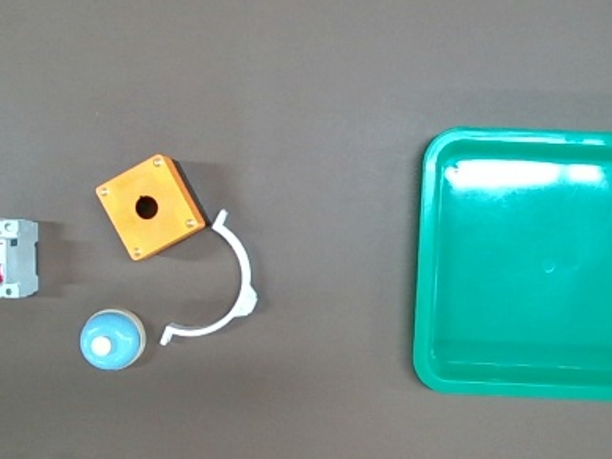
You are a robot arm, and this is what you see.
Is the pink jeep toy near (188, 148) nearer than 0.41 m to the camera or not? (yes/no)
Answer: Can't see any pink jeep toy
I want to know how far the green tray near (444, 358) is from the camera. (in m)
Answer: 0.623
